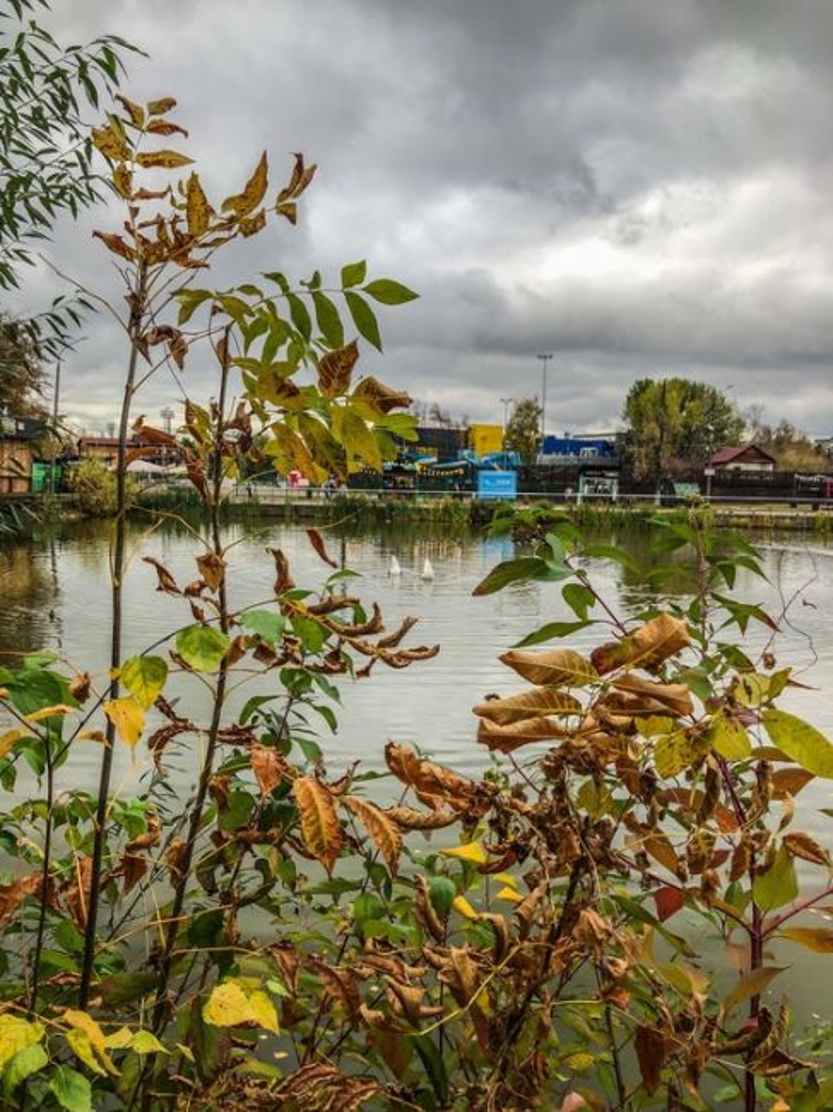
- the yellow leaf at [240, 1006] major axis length: 0.07 m
- grip width for the orange leaf at [319, 820]: 0.04 m
- the orange leaf at [319, 820] camera distance: 1.25 m
- the yellow leaf at [240, 1006] distance to camera: 1.28 m
